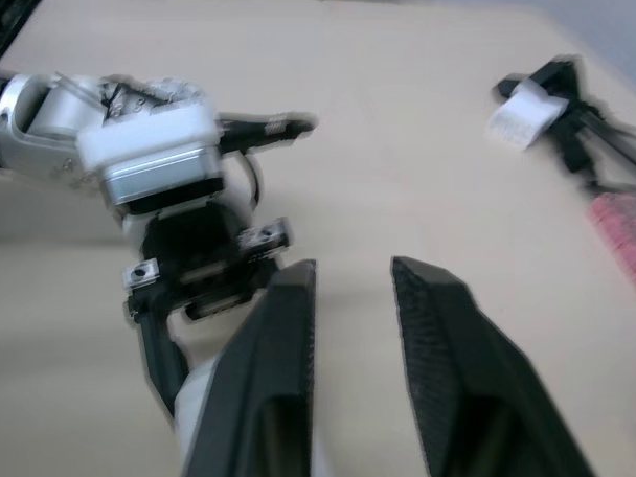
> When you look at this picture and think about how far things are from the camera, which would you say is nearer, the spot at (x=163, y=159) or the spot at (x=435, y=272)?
Closer: the spot at (x=435, y=272)
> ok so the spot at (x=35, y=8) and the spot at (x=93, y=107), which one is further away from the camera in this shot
The spot at (x=35, y=8).
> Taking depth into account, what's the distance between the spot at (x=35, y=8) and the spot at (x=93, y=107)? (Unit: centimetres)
I'd say 40 cm.
